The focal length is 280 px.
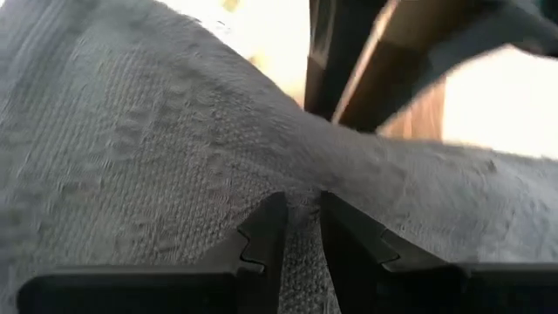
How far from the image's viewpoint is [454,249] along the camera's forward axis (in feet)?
0.407

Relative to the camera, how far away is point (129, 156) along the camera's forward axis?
107 mm

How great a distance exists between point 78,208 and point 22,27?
0.081m

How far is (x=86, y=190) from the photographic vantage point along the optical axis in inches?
3.98

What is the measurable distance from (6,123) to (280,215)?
4.25 inches

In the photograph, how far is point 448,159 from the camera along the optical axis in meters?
0.135

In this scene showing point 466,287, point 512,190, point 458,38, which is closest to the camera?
point 466,287

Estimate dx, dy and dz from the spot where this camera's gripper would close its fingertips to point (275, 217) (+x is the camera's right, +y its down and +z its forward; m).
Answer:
(-0.012, -0.002, -0.028)

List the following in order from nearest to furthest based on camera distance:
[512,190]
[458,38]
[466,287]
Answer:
[466,287], [458,38], [512,190]

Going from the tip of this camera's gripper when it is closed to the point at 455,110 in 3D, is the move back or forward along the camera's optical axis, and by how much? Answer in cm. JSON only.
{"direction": "forward", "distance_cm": 6.5}

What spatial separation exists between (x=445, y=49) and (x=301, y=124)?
0.196 ft

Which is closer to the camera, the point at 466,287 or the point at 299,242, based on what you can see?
the point at 466,287

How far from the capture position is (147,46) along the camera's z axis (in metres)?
0.122

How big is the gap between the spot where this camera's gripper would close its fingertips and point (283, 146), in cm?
2.6

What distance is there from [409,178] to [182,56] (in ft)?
0.371

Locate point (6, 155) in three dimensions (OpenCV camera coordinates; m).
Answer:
(-0.097, -0.001, 0.100)

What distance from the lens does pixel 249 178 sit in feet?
0.377

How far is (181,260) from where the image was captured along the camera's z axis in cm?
9.9

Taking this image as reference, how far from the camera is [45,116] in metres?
0.107

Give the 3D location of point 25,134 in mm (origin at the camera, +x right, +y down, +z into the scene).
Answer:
(-94, -9, 104)

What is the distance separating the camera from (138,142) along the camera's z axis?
10.9 centimetres

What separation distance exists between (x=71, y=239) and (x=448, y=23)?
15.1cm

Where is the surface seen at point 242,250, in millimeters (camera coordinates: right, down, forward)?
(-8, 20, 62)

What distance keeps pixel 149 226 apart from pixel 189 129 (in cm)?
4.0

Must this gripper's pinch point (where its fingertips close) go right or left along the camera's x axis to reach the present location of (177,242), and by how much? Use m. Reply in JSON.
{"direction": "left", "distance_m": 0.047}
